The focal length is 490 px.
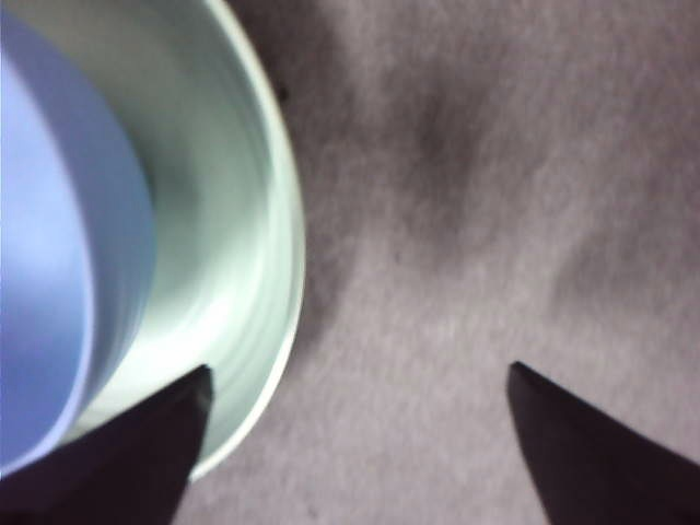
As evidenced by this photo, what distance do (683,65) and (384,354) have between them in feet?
0.379

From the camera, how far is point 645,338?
0.142 metres

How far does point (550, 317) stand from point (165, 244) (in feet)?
0.421

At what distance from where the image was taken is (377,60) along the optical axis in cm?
14.0

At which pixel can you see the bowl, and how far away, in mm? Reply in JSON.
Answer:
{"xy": [45, 273], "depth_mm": 174}

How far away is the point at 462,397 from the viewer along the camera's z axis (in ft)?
0.527

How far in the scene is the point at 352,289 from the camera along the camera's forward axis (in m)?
0.160

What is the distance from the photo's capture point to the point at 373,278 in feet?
0.517

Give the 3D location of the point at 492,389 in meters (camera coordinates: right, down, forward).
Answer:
(0.043, 0.041, 0.158)

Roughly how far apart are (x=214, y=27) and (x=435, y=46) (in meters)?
0.066

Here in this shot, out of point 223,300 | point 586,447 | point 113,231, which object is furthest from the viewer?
point 223,300

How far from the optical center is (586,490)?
0.087 metres

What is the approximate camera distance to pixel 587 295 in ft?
0.470

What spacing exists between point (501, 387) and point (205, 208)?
0.113m

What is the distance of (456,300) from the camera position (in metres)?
0.153

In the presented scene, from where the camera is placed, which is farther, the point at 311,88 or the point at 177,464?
the point at 311,88

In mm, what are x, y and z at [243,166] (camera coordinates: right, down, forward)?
(-37, -30, 157)
